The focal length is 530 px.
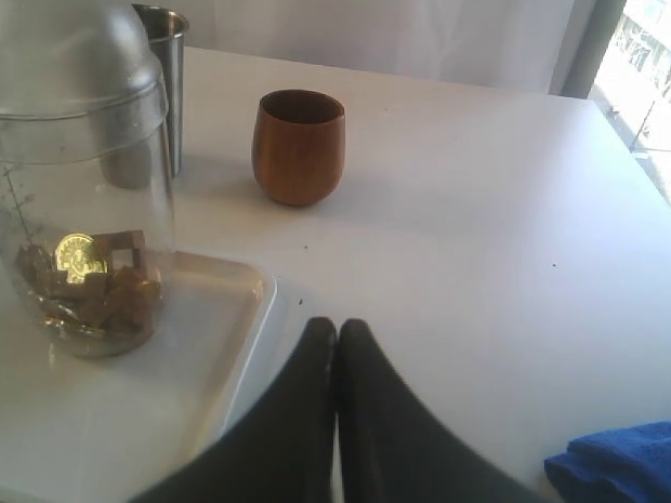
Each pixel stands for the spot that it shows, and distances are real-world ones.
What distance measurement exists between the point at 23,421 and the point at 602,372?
0.320 m

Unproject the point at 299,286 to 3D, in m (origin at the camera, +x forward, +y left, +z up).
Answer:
(0.365, 0.025, -0.024)

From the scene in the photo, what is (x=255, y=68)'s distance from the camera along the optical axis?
695 mm

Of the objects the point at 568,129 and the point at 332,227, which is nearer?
the point at 332,227

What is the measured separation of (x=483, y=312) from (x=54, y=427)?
0.259 m

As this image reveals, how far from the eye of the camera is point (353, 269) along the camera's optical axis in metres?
0.384

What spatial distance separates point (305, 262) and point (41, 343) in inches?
6.74

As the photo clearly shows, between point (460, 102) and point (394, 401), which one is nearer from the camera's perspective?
point (394, 401)

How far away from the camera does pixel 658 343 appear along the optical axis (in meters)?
0.352

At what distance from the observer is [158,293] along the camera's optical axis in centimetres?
30.7

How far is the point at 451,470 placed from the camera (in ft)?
0.217

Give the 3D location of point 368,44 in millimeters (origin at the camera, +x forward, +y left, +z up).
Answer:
(730, -46, 286)

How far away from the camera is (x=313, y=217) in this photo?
431 mm

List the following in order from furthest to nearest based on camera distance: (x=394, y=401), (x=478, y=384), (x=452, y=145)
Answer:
(x=452, y=145) → (x=478, y=384) → (x=394, y=401)

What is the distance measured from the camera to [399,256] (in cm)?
40.0

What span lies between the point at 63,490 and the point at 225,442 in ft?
0.718

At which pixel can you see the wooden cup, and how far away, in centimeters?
[299,146], 39.2 centimeters

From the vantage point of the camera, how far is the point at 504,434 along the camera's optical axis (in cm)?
28.8
